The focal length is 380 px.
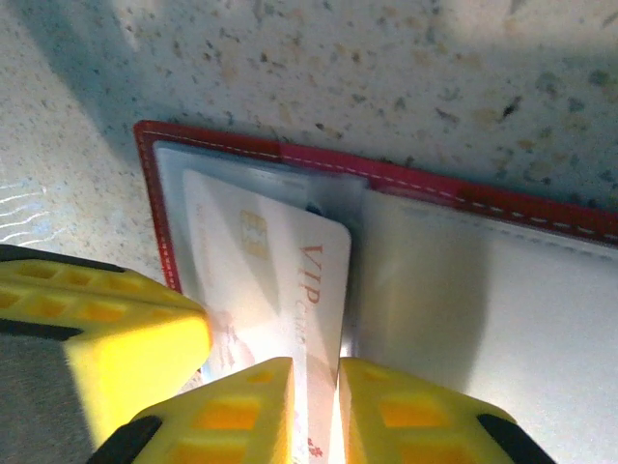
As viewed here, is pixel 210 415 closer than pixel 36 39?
Yes

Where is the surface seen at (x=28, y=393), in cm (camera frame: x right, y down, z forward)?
(-6.3, 3.5, 8.4)

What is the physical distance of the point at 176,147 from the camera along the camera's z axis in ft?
0.368

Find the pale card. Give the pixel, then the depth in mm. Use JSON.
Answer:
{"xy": [256, 262], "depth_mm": 100}

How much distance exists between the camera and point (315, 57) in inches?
3.02

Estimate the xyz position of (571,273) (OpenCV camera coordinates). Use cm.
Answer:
(4.2, 0.6, 6.0)

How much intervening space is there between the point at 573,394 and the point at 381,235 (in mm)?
44

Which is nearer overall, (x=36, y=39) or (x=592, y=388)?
(x=592, y=388)

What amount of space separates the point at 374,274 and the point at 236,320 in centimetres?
5.5

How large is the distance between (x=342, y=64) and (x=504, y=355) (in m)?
0.064

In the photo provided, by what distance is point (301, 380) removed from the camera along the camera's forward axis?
106 millimetres

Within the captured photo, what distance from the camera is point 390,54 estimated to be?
67 millimetres

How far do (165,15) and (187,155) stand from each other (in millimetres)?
37

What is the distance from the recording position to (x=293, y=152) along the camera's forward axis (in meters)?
0.088

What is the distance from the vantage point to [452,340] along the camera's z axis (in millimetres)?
76

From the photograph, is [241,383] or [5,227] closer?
[241,383]

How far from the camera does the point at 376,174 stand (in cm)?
7.6

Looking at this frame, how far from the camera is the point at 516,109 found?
0.058 meters
